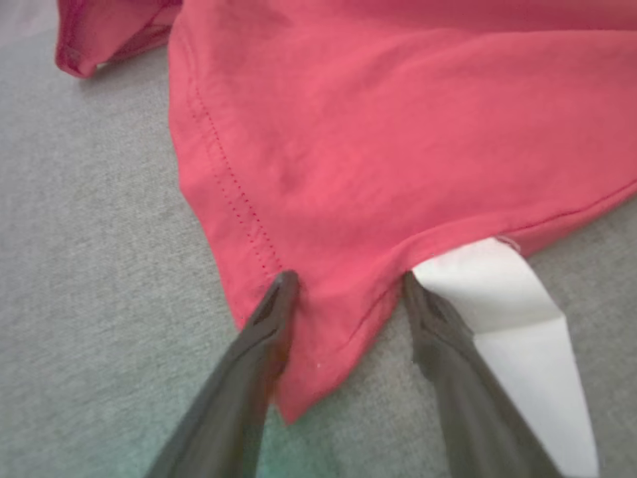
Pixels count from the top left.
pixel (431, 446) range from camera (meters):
0.078
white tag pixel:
(509, 305)
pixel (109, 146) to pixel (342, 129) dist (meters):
0.099
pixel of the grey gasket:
grey gasket not found
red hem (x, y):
(322, 346)
